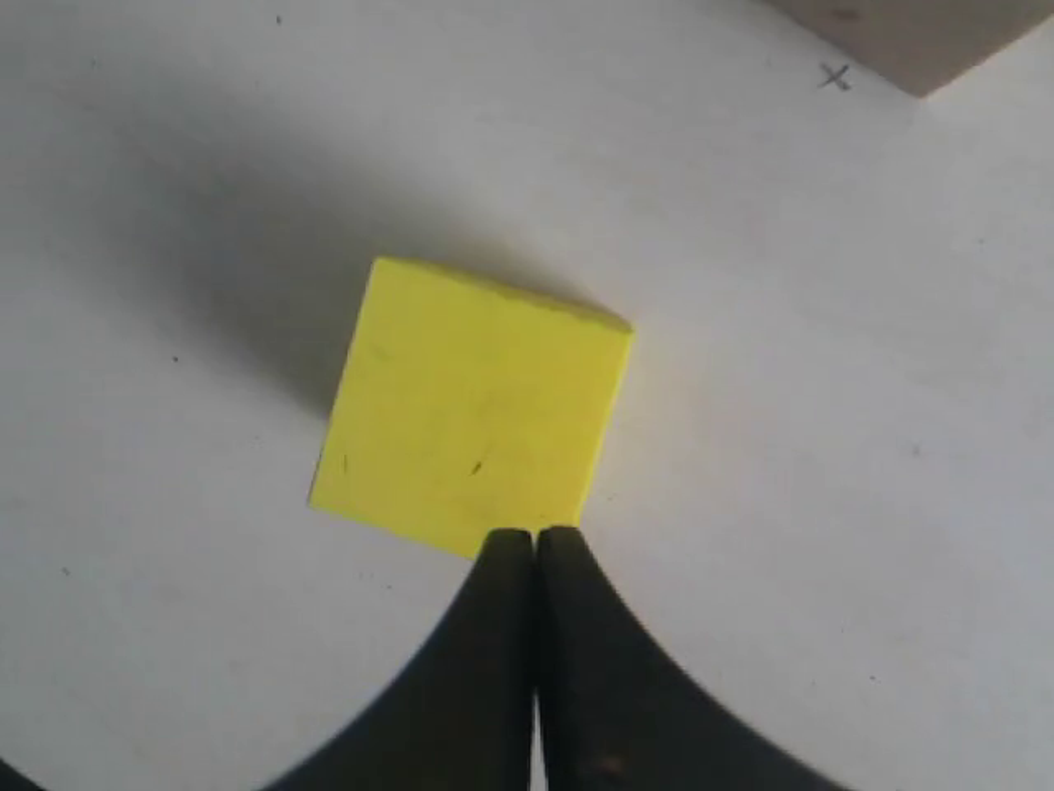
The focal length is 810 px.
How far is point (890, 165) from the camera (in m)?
0.22
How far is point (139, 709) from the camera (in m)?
0.26
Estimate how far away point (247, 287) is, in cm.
24.8
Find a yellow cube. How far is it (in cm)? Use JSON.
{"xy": [481, 383], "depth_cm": 17.5}
